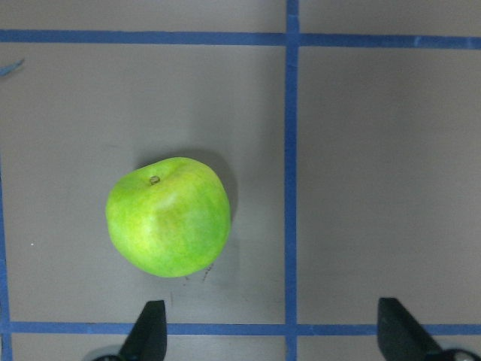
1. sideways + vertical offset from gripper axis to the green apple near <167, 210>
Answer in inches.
Move 2.3 in left and 1.3 in up.
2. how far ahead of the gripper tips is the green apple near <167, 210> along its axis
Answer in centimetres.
Estimated 6.2 cm.
